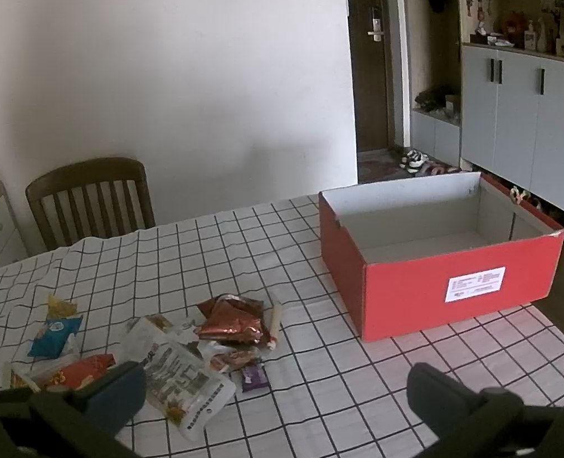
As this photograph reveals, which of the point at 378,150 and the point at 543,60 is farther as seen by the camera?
the point at 378,150

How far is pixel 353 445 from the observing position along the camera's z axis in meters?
0.346

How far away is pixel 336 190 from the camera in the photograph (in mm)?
606

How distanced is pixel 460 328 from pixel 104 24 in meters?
1.299

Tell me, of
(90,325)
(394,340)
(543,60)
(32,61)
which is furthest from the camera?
(543,60)

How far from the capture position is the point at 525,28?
6.925ft

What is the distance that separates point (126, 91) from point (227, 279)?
93.0cm

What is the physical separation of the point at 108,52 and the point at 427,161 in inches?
94.77

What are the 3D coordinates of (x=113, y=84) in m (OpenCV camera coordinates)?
(-0.548, -0.485, 1.227)

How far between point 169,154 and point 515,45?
2.251m

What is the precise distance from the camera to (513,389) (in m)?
0.373

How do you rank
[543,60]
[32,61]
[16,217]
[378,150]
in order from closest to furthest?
1. [32,61]
2. [16,217]
3. [543,60]
4. [378,150]

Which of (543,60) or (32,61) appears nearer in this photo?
(32,61)

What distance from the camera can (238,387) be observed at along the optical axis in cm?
42.9

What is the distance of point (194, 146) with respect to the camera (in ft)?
4.598

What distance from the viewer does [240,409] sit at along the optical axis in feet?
1.313

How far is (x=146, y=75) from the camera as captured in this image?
1250 mm

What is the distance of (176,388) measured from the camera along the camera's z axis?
1.330ft

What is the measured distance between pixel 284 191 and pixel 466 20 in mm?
1884

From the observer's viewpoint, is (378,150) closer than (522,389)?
No

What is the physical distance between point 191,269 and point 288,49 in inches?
39.18

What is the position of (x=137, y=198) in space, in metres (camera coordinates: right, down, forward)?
(-0.472, -0.106, 1.308)

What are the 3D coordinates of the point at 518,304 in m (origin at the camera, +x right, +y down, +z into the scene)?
(0.317, 0.095, 0.485)
